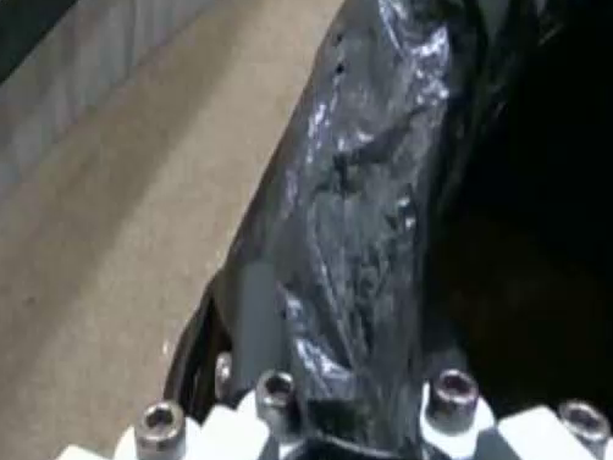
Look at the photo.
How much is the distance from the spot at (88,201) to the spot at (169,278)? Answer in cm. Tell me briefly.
Just about 12.3 centimeters.
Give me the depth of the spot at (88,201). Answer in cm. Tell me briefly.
65.6 centimeters, roughly.
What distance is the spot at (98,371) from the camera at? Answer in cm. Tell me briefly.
About 55.3 centimeters.
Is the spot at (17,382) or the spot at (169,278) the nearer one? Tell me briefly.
Should be the spot at (17,382).
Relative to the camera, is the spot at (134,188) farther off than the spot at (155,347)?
yes
